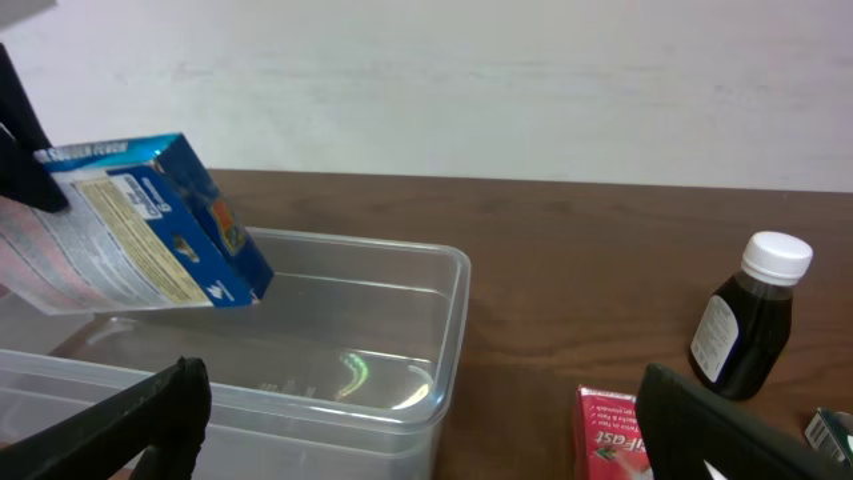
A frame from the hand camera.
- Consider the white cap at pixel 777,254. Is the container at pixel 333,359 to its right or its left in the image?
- Left
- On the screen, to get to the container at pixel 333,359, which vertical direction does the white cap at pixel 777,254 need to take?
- Down
